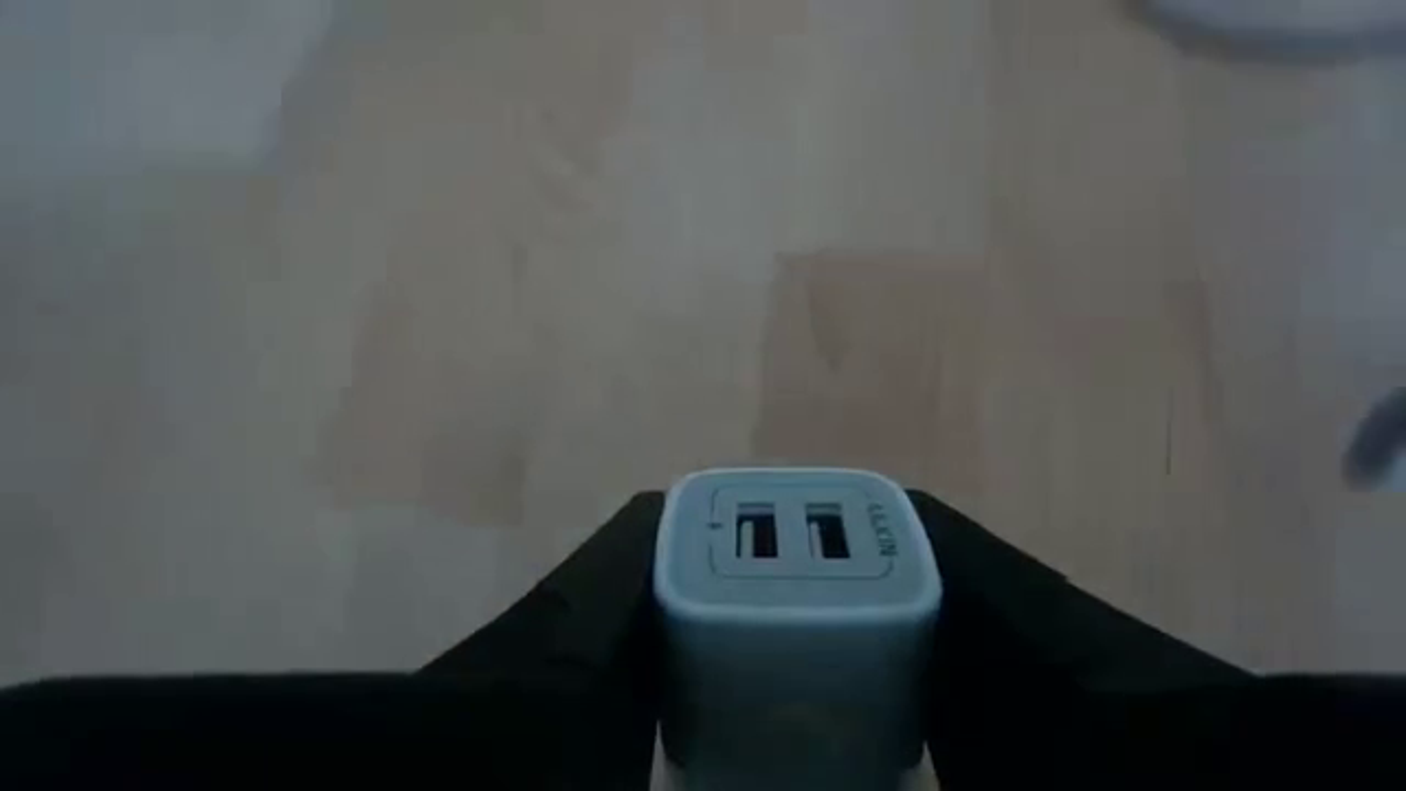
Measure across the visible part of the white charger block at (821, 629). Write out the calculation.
Real size ≈ 2.6 cm
Opposite edges: (666, 629), (932, 629)
Apparent size = 932 - 666 = 266 px
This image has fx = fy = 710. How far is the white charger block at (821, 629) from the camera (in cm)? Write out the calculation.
Distance from the camera = focal length * real size / apparent size = 710 * 2.6 / 266 = 6.9 cm
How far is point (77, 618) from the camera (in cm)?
13.0
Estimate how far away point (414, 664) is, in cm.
12.3
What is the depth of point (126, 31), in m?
0.181
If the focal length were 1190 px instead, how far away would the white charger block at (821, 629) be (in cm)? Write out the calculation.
Distance from the camera = focal length * real size / apparent size = 1190 * 2.6 / 266 = 11.6 cm
